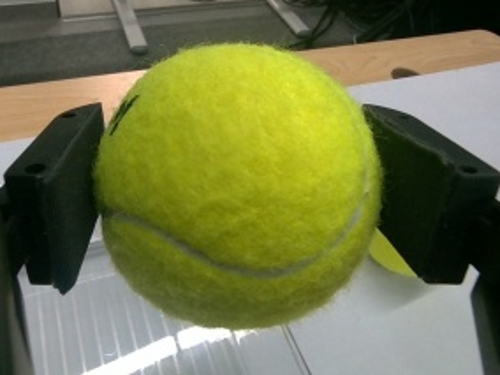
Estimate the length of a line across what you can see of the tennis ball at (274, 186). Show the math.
Real size ~ 6.7 cm
Edges: (95, 186), (379, 186)
Apparent size = 379 - 95 = 284 px
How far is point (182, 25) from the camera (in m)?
1.739
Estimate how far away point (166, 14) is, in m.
1.777
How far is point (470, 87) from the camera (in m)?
0.475
